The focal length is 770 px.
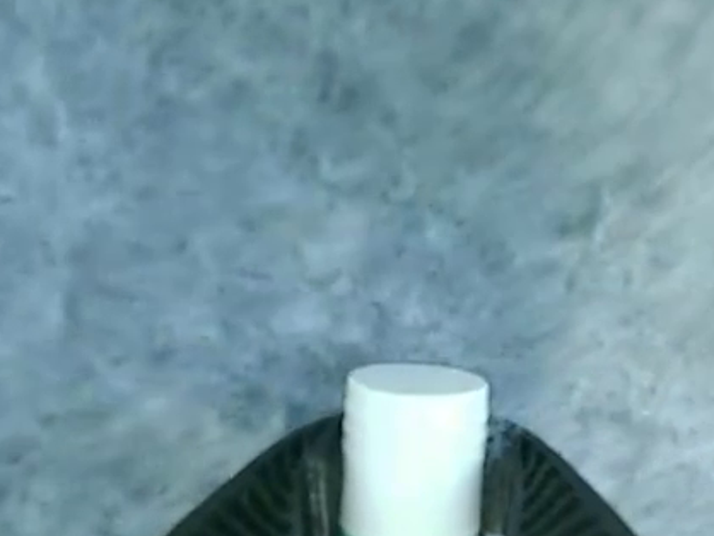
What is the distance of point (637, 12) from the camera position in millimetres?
94

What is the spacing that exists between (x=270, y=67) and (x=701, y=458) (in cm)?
8.6

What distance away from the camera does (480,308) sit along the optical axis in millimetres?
110

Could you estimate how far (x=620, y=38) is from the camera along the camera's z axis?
0.313 feet

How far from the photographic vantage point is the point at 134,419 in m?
0.12

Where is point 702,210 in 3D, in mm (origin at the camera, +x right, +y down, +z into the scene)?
(47, -8, 101)

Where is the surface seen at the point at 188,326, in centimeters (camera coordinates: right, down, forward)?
(-2.4, 0.9, 11.5)

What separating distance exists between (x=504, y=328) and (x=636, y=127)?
3.3 centimetres

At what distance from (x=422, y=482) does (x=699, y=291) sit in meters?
0.05

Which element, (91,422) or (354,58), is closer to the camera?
(354,58)

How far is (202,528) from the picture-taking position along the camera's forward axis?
9.8 cm

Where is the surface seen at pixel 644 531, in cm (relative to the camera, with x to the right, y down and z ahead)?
(4.6, 4.3, 12.0)

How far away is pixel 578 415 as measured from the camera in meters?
0.11

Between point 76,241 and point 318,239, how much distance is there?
0.03 meters

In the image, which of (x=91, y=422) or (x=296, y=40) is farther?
(x=91, y=422)

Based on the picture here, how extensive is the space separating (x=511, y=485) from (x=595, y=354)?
0.02 m

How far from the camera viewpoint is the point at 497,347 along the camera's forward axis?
11.2 cm

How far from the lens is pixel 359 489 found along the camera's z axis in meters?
0.11

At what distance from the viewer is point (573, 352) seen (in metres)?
0.11
